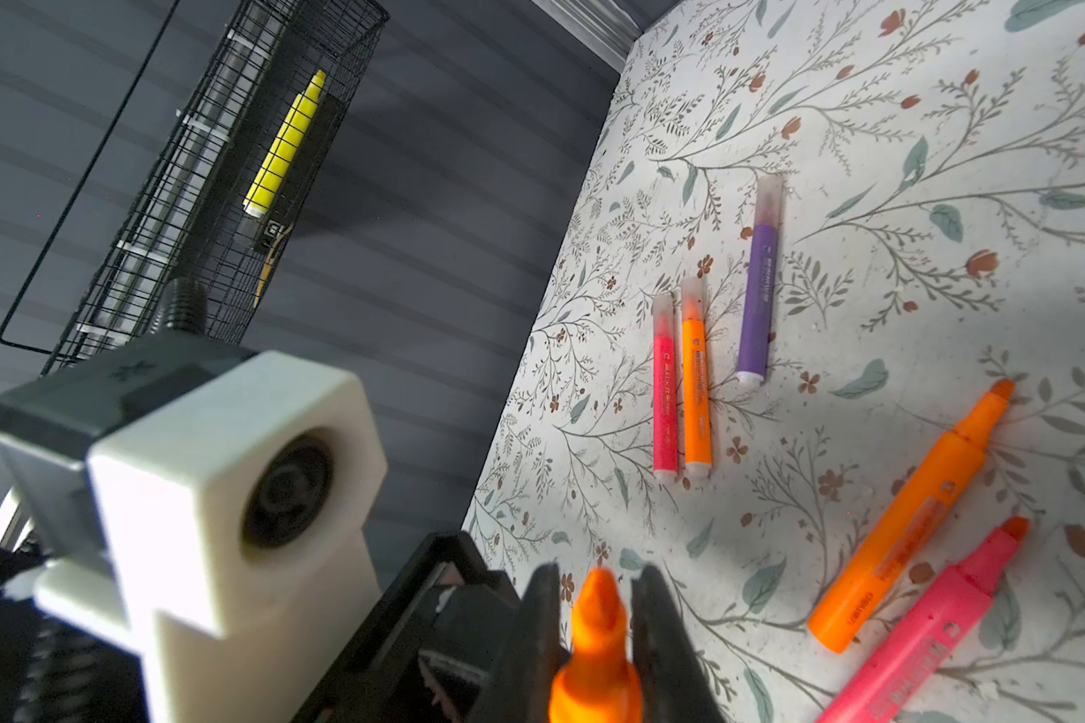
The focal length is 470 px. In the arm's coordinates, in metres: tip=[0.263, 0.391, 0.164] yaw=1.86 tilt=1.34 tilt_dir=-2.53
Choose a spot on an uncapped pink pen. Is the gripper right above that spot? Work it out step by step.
Uncapped pink pen: at (915, 640)
Spot straight below the gripper: (606, 595)
Offset right in the image ≈ -0.002 m
Offset up in the image ≈ 0.007 m (as if seen from straight overhead; perspective puts the point's pixel below the landing spot)
Image right, in the arm's axes = (cos(yaw), sin(yaw)) = (cos(1.86), sin(1.86)) = (-0.285, 0.958)
Image up, in the arm's axes = (-sin(yaw), cos(yaw)) = (-0.958, -0.285)
Move = offset right * image right + offset up * image up = -0.002 * (-0.285, 0.958) + 0.007 * (-0.958, -0.285) = (-0.006, -0.004) m
Target = tip + move = (0.263, 0.391) + (-0.006, -0.004) = (0.257, 0.387) m
Distance to move = sqrt((-0.006)^2 + (-0.004)^2) = 0.007 m
Lined up (within 0.02 m)? 0.007 < 0.02, so yes
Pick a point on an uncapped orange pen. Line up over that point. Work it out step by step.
Uncapped orange pen: at (908, 519)
Spot straight below the gripper: (606, 595)
Offset right in the image ≈ 0.011 m
Offset up in the image ≈ 0.041 m
Image right, in the arm's axes = (cos(yaw), sin(yaw)) = (cos(1.86), sin(1.86)) = (-0.285, 0.958)
Image up, in the arm's axes = (-sin(yaw), cos(yaw)) = (-0.958, -0.285)
Move = offset right * image right + offset up * image up = 0.011 * (-0.285, 0.958) + 0.041 * (-0.958, -0.285) = (-0.042, -0.001) m
Target = tip + move = (0.263, 0.391) + (-0.042, -0.001) = (0.221, 0.390) m
Distance to move = sqrt((-0.042)^2 + (-0.001)^2) = 0.042 m
Lined up already (within 0.02 m)? 0.042 >= 0.02, so no
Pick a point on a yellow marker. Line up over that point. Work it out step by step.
Yellow marker: at (287, 145)
Spot straight below the gripper: (606, 595)
Offset right in the image ≈ -0.224 m
Offset up in the image ≈ 0.320 m
Image right, in the arm's axes = (cos(yaw), sin(yaw)) = (cos(1.86), sin(1.86)) = (-0.285, 0.958)
Image up, in the arm's axes = (-sin(yaw), cos(yaw)) = (-0.958, -0.285)
Move = offset right * image right + offset up * image up = -0.224 * (-0.285, 0.958) + 0.320 * (-0.958, -0.285) = (-0.243, -0.306) m
Target = tip + move = (0.263, 0.391) + (-0.243, -0.306) = (0.020, 0.085) m
Distance to move = sqrt((-0.243)^2 + (-0.306)^2) = 0.391 m
Lined up already (within 0.02 m)? 0.391 >= 0.02, so no
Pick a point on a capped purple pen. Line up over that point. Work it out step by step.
Capped purple pen: at (757, 289)
Spot straight below the gripper: (606, 595)
Offset right in the image ≈ -0.020 m (as if seen from straight overhead; perspective puts the point's pixel right of the landing spot)
Offset up in the image ≈ 0.176 m
Image right, in the arm's axes = (cos(yaw), sin(yaw)) = (cos(1.86), sin(1.86)) = (-0.285, 0.958)
Image up, in the arm's axes = (-sin(yaw), cos(yaw)) = (-0.958, -0.285)
Move = offset right * image right + offset up * image up = -0.020 * (-0.285, 0.958) + 0.176 * (-0.958, -0.285) = (-0.163, -0.069) m
Target = tip + move = (0.263, 0.391) + (-0.163, -0.069) = (0.100, 0.322) m
Distance to move = sqrt((-0.163)^2 + (-0.069)^2) = 0.177 m
Lined up already (within 0.02 m)? 0.177 >= 0.02, so no
